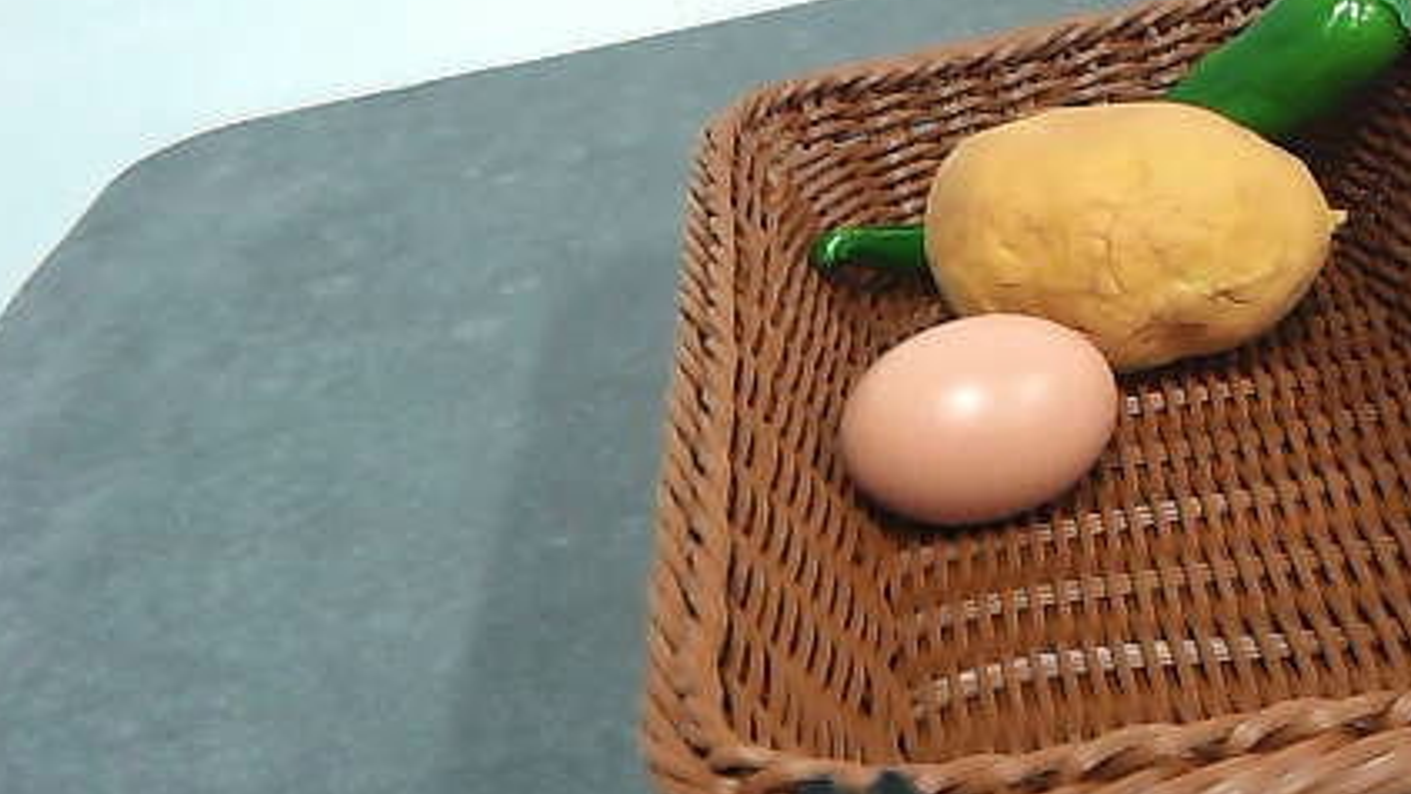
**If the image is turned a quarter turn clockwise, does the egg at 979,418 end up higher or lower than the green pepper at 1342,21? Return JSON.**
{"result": "higher"}

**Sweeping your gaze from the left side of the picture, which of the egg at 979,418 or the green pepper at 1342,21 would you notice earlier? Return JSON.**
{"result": "the egg"}

